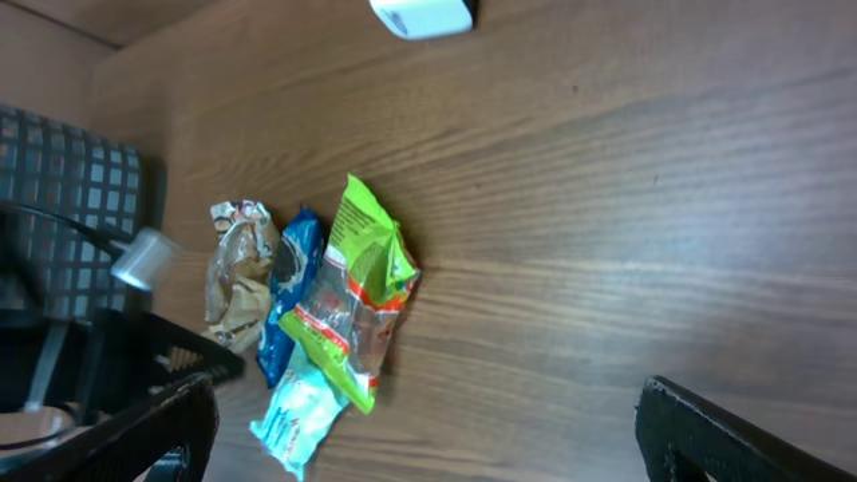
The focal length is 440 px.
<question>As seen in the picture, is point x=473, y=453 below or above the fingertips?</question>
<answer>Below</answer>
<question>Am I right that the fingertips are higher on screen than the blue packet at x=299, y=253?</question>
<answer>No</answer>
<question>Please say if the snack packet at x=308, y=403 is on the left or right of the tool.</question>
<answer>Left</answer>
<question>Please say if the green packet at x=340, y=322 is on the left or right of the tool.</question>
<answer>Left</answer>
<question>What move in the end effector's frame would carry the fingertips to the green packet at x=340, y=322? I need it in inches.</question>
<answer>Left 3.2 in / down 6.9 in / forward 10.8 in</answer>
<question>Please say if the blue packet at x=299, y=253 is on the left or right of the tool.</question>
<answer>Left</answer>
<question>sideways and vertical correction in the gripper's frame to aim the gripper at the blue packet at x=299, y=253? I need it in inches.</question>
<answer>Left 5.2 in / down 5.1 in</answer>
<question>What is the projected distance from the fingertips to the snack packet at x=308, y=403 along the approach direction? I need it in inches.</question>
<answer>Approximately 9.9 in</answer>
